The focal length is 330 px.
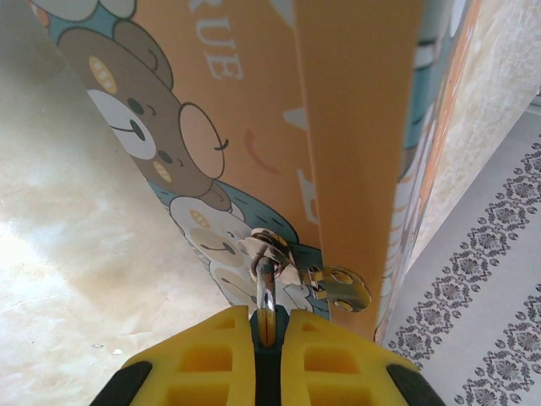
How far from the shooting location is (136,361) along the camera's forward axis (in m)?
0.064

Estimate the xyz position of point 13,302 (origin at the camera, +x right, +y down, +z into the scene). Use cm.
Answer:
(-10.3, 4.0, 13.5)

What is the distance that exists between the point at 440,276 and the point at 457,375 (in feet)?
0.574

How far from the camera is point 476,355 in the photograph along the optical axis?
0.577 metres

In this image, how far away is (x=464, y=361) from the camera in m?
0.581

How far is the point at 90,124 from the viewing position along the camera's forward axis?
0.397 ft

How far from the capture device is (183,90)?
0.204 feet

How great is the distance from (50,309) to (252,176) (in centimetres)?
13.1

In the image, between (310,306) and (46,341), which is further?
(46,341)

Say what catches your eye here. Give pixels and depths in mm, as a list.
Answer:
- padlock [265, 296]: 82 mm
- orange-and-teal tin [244, 110]: 58 mm
- metal hasp [270, 247]: 85 mm

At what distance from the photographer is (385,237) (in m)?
0.065

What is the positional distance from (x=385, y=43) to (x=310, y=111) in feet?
0.049

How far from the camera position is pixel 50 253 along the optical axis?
5.31 inches

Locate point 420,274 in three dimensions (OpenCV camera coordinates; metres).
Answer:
(0.310, 0.137, 0.659)

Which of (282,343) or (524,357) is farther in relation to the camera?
(524,357)

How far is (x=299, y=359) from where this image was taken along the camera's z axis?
0.066 metres

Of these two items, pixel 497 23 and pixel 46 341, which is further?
pixel 497 23

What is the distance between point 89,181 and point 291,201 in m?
0.096
